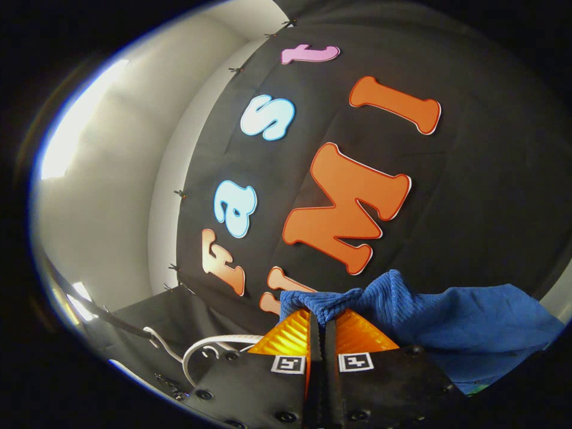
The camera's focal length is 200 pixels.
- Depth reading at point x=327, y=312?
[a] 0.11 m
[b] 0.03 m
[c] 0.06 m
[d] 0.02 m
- a
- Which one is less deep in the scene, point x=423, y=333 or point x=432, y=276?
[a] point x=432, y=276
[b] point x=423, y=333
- b
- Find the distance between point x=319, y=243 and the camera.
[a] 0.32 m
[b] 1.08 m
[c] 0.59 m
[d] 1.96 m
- c
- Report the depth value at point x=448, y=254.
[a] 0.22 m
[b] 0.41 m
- b
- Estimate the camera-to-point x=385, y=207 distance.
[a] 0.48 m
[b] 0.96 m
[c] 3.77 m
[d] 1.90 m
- a
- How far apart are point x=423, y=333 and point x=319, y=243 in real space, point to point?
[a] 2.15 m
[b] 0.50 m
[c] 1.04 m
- b
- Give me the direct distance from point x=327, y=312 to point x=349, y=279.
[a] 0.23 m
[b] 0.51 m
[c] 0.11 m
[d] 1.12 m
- b
